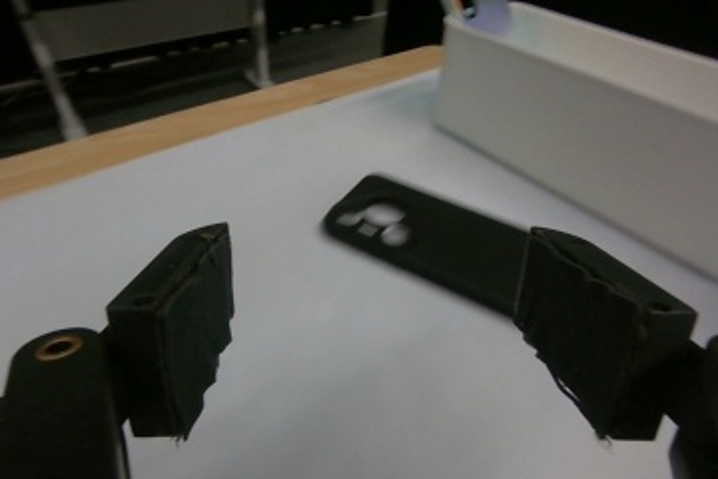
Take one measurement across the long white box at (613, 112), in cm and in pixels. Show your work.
True size ≈ 13.5 cm
Endpoints: (586, 205), (635, 39)
Size in the image = sqrt((635 - 586)^2 + (205 - 39)^2) = 173 px
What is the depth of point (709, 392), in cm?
6.1
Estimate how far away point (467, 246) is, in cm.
27.8
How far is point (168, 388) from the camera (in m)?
0.072
